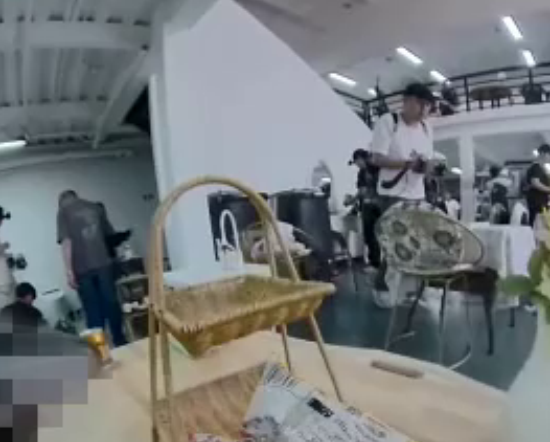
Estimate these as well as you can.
[request] is the camera less than 0.18 ft away from point [53, 390]
Return a boolean.
[reply] False
[request] Which is the more distant of point [243, 53] and point [486, 162]?
[reply] Point [486, 162].
[request] How much distance separates the camera from point [86, 179]? A rough figure will do.
[reply] 15 ft.
[request] Give me the depth of point [367, 114]. A rough figure will do.
[reply] 24 ft.
